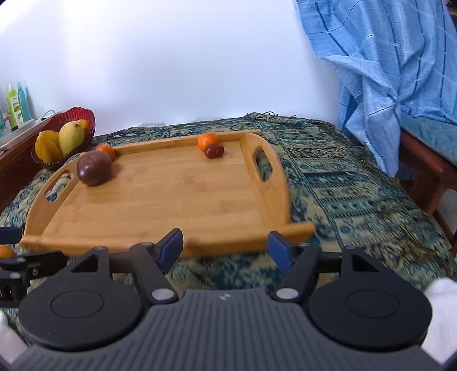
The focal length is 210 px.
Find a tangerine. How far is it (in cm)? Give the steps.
Position in the image: (207, 139)
Endpoints: (197, 145), (216, 135)
Size in pixels = √((216 − 197)² + (145 − 135)²) = 21 px
Physical size ≈ 3.6 cm
Distance = focal length × physical size ÷ size in pixels = 210 × 3.6 ÷ 21 = 36.0 cm
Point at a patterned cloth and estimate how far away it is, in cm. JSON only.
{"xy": [354, 205], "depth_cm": 24.1}
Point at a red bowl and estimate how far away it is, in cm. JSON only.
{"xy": [75, 114], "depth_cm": 50.7}
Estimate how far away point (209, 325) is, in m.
0.045
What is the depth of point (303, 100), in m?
0.633
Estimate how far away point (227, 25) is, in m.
0.510
